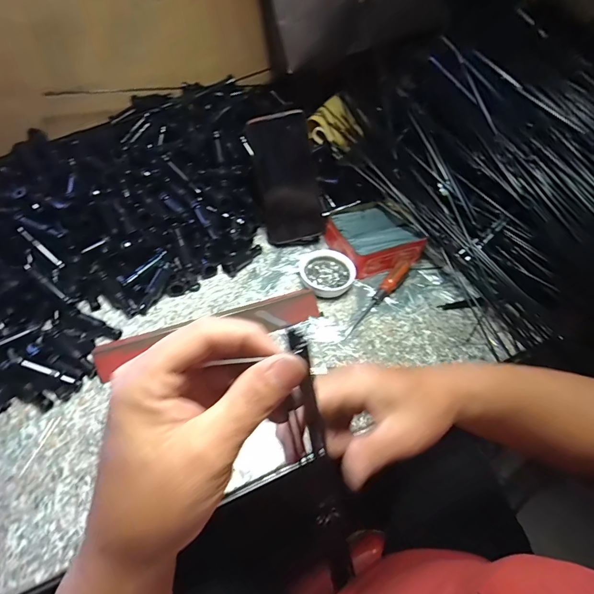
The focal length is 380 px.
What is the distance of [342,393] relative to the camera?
250mm

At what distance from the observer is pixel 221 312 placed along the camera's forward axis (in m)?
0.490

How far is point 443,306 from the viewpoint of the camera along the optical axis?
0.522 meters

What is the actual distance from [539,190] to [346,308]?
11.49 inches

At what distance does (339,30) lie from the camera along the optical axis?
61.2cm

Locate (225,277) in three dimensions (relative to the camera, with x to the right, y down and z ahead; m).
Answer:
(-0.098, -0.028, 0.526)

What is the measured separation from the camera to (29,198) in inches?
18.70

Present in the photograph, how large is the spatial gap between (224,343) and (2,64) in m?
0.673

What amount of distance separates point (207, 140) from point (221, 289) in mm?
235

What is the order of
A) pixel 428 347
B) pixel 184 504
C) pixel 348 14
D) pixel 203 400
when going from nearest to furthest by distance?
pixel 184 504
pixel 203 400
pixel 428 347
pixel 348 14

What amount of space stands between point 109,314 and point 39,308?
7.2 cm

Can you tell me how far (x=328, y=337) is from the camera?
474 mm

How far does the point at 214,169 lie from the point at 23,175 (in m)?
0.263

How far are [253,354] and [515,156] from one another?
1.652 feet

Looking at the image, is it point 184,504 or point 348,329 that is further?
point 348,329

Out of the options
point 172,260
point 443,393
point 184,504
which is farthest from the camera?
point 172,260

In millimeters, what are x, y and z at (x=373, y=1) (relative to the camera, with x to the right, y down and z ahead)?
(116, -448, 576)

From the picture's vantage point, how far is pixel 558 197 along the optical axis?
1.586ft

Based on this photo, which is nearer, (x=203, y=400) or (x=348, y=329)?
(x=203, y=400)

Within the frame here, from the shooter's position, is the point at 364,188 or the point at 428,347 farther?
the point at 364,188

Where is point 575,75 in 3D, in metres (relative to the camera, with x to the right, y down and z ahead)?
(0.418, -0.333, 0.572)

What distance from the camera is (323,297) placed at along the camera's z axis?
511 mm

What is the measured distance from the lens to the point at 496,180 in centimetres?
51.5
